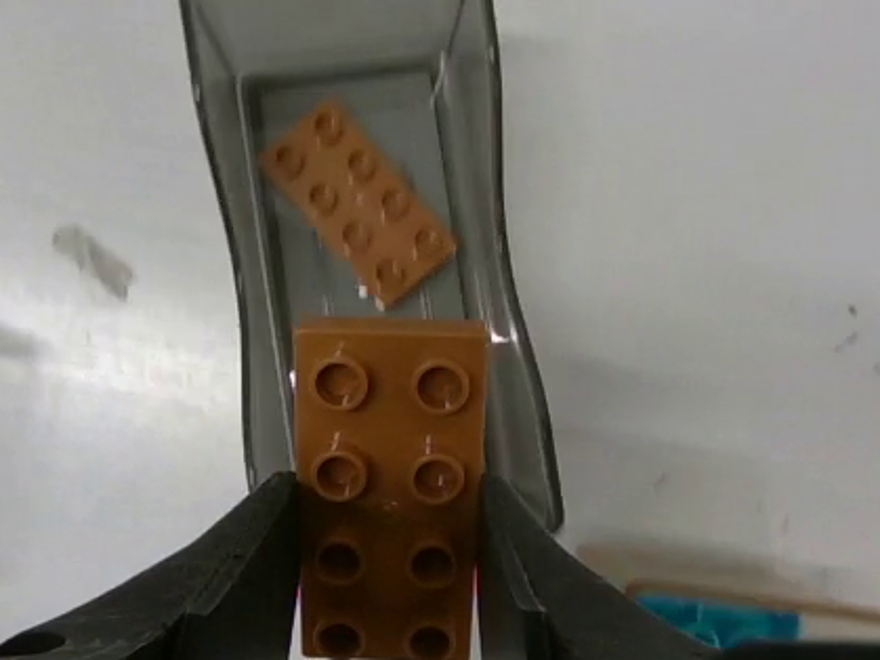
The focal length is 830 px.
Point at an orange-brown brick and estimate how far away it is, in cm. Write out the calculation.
Pixel: (389, 484)
Opposite edges: (303, 490), (479, 490)
Apparent span = 479 - 303 = 176 px
True span ~ 2.9 cm
Depth = focal length * true span / apparent span = 830 * 2.9 / 176 = 13.7 cm
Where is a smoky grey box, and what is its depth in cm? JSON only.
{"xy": [360, 17], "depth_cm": 23.9}
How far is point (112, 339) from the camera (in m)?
0.272
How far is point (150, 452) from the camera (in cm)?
27.3
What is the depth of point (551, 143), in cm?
27.9
